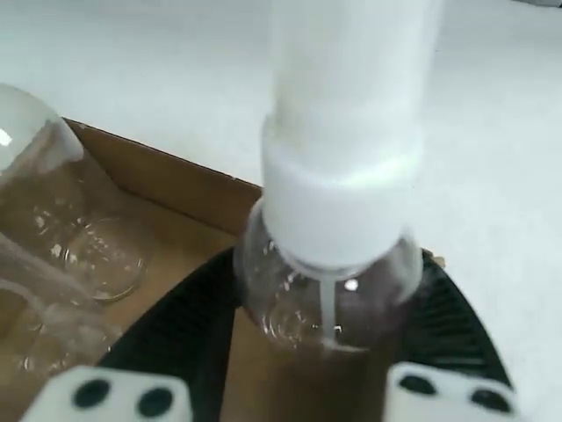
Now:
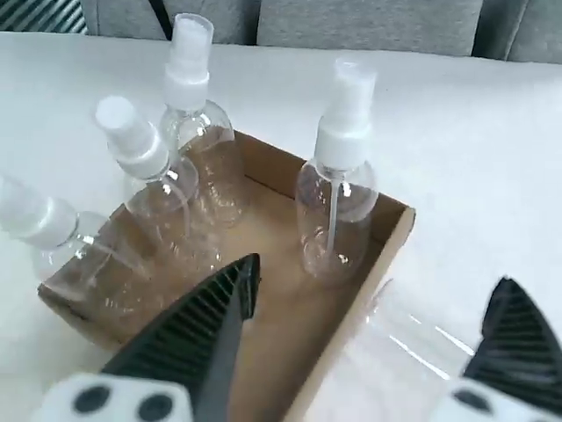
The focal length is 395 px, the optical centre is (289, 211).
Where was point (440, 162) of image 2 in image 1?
[501, 168]
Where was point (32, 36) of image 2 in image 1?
out of view
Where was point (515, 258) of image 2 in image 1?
out of view
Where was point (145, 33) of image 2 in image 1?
out of view
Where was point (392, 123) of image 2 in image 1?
[430, 102]
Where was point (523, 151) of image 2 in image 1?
out of view
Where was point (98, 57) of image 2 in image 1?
out of view
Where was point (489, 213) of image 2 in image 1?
out of view
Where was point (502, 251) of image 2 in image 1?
out of view
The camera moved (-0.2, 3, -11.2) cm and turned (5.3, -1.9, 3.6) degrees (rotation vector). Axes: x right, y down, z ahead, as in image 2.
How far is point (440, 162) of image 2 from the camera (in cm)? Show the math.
Match in image 1: (501, 168)
Lens distortion: small
Without the rotation = (501, 168) rotated by (-5.3, 1.9, -3.6) degrees = (515, 190)
Parallax in x = 515 - 440 = 75 px
Pixels from centre = 515 - 289 = 226 px
Depth = (focal length × move right - pixels from centre × move ahead) / parallax = (395 × (-0.2) - 226 × (-11.2)) / 75 = (-79 - (-2531.2)) / 75 = 2452.2 / 75 = 32.7 cm
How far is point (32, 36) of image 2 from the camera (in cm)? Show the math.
Match in image 1: out of view, so can't triangulate
Depth ≈ 48.2 cm
